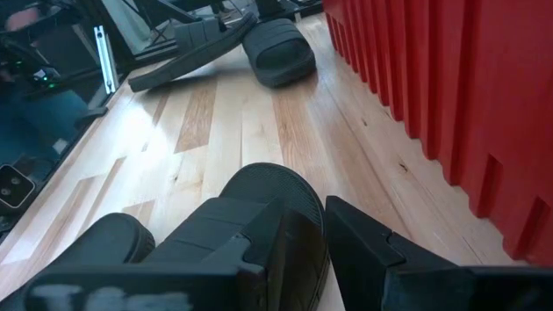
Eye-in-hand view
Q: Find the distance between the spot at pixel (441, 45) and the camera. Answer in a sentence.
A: The camera depth at the spot at pixel (441, 45) is 0.170m.
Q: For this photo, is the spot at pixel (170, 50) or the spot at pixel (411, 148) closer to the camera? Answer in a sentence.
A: In the comparison between the spot at pixel (170, 50) and the spot at pixel (411, 148), the closer to the camera is the spot at pixel (411, 148).
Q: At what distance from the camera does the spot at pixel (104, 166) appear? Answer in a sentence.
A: From the lens, the spot at pixel (104, 166) is about 0.382m away.
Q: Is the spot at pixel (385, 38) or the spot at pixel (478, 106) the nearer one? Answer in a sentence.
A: Comparing the spot at pixel (385, 38) and the spot at pixel (478, 106), the smaller distance from the camera belongs to the spot at pixel (478, 106).
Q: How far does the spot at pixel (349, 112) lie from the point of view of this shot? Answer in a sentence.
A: The spot at pixel (349, 112) is at a depth of 0.330m.
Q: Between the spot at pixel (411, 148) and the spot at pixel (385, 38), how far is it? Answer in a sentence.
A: The spot at pixel (385, 38) and the spot at pixel (411, 148) are 0.101m apart.
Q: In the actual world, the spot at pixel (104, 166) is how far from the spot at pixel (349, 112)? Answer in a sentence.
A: Between the spot at pixel (104, 166) and the spot at pixel (349, 112), the distance is 0.327m.
